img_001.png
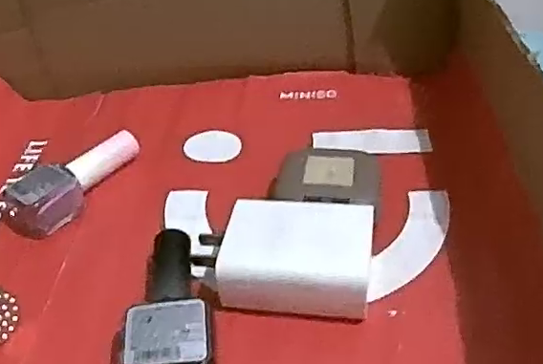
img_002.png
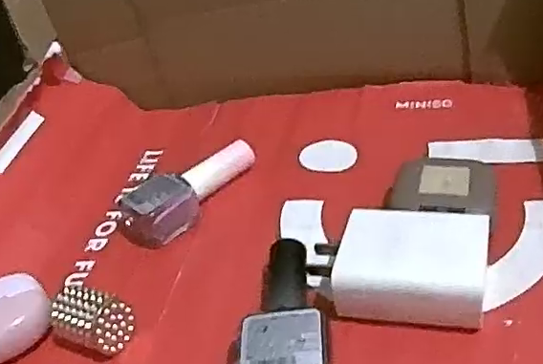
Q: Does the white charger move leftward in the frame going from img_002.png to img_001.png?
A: yes
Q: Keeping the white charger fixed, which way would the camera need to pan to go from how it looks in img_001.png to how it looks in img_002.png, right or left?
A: left
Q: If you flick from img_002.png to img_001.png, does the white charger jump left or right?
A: left
